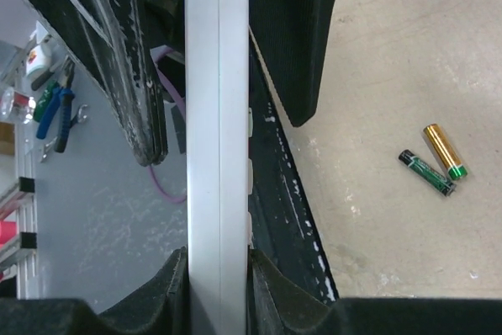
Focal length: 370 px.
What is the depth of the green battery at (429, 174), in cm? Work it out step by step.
Physical span ≈ 4.3 cm
Endpoints: (401, 152), (451, 191)
Span in the image = √((451 − 401)² + (191 − 152)²) = 63 px
Depth = focal length × physical span / span in the image = 370 × 4.3 / 63 = 25.3 cm
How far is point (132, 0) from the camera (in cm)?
9.3
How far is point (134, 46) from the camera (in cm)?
9.7
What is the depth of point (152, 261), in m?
0.44
